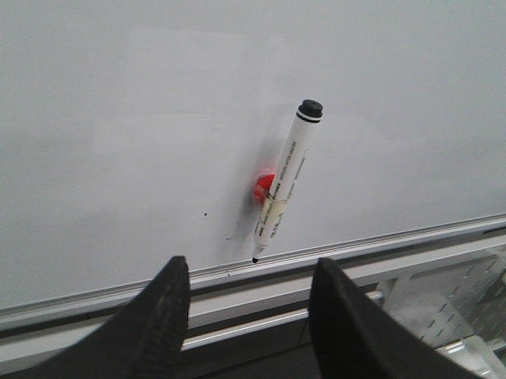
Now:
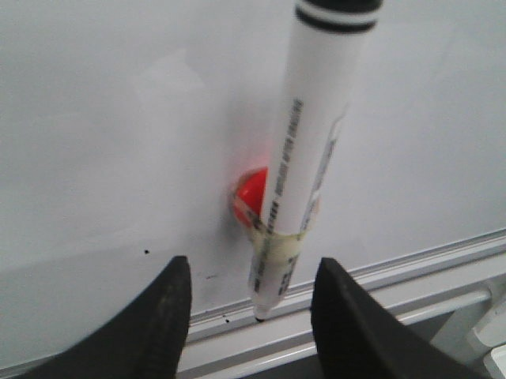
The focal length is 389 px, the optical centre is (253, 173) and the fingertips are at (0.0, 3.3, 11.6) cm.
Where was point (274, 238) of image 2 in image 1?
[275, 201]
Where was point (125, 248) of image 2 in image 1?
[197, 210]
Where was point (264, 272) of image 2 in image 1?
[266, 222]
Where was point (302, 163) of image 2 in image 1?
[292, 165]
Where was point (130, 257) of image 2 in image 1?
[196, 217]
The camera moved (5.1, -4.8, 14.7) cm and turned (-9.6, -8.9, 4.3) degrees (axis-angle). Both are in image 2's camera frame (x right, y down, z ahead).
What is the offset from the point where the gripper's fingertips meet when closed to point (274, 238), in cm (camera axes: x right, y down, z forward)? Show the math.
In image 1: (275, 201)
Lens distortion: small
Without the rotation = (275, 201) rotated by (9.6, 8.9, -4.3) degrees = (336, 131)
Shift in y = 131 - 238 = -107 px
Pixels from centre = 131 - 173 = -42 px
Depth = (focal length × move down - pixels from centre × move ahead) / shift = (389 × (-4.8) - (-42) × 14.7) / (-107) = (-1867.2 - (-617.4)) / (-107) = -1249.8 / (-107) = 11.7 cm
Right of the camera = (x - centre x) × depth / focal length = (274 - 253) × 11.7 / 389 = 0.6 cm
Down from the camera = (y - centre y) × depth / focal length = (238 - 173) × 11.7 / 389 = 2.0 cm
Offset = (right, down, depth) - fingertips = (0.6, 2.0, 11.7) - (0.0, 3.3, 11.6) = (0.6, -1.3, 0.1) cm
Between the fingers? maybe
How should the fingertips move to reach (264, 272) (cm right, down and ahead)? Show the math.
In image 1: (266, 222)
Lens distortion: small
Without the rotation = (266, 222) rotated by (9.6, 8.9, -4.3) degrees = (328, 153)
Shift in y = 153 - 272 = -119 px
Pixels from centre = 153 - 173 = -20 px
Depth = (focal length × move down - pixels from centre × move ahead) / shift = (389 × (-4.8) - (-20) × 14.7) / (-119) = (-1867.2 - (-294)) / (-119) = -1573.2 / (-119) = 13.2 cm
Right of the camera = (x - centre x) × depth / focal length = (264 - 253) × 13.2 / 389 = 0.4 cm
Down from the camera = (y - centre y) × depth / focal length = (272 - 173) × 13.2 / 389 = 3.4 cm
Offset = (right, down, depth) - fingertips = (0.4, 3.4, 13.2) - (0.0, 3.3, 11.6) = (0.4, 0.1, 1.6) cm
Between the fingers? no
